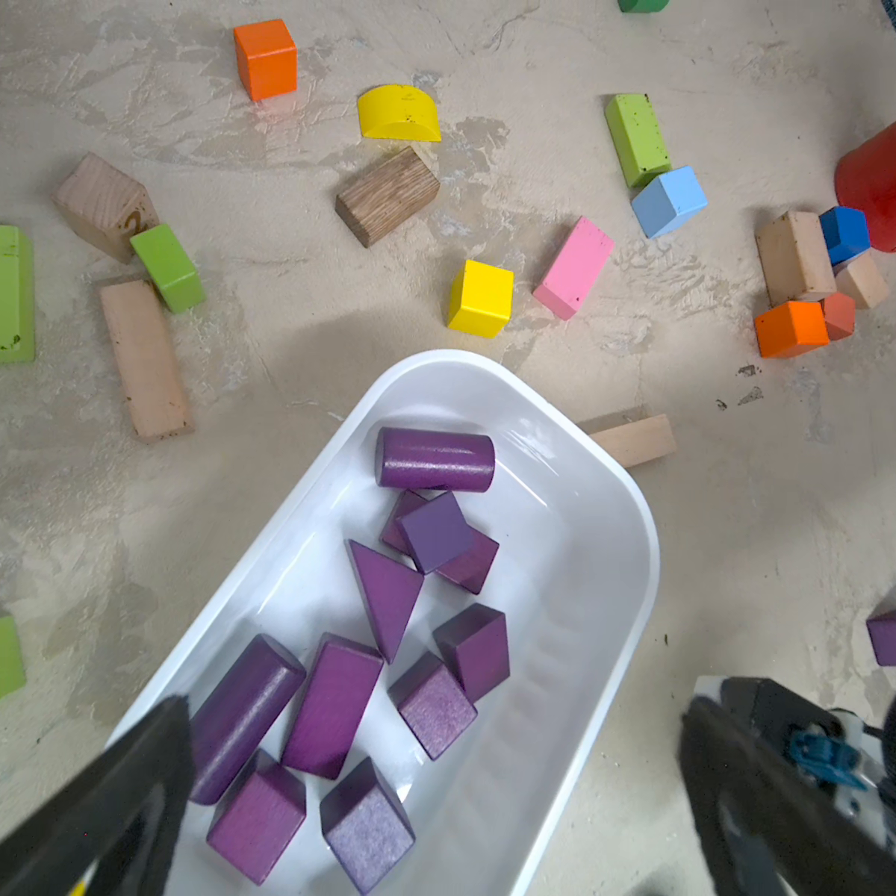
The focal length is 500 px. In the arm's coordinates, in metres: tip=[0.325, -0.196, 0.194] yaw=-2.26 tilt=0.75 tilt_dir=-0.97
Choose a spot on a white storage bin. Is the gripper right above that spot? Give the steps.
White storage bin: at (641, 543)
Where the gripper would land: (354, 623)
Gap right in the picture ~ 0.130 m
Gap up in the picture ~ 0.036 m
Picture right, in the arm's axes = (cos(yaw), sin(yaw)) = (cos(-2.26), sin(-2.26)) = (-0.636, -0.772)
Picture up, in the arm's axes = (-sin(yaw), cos(yaw)) = (0.772, -0.636)
Move = gap right * picture right + gap up * picture up = 0.130 * (-0.636, -0.772) + 0.036 * (0.772, -0.636) = (-0.055, -0.123) m
Goal = tip + move = (0.325, -0.196) + (-0.055, -0.123) = (0.270, -0.319) m
Distance to move = sqrt((-0.055)**2 + (-0.123)**2) = 0.135 m
Lined up (within 0.02 m)? 0.135 >= 0.02, so no
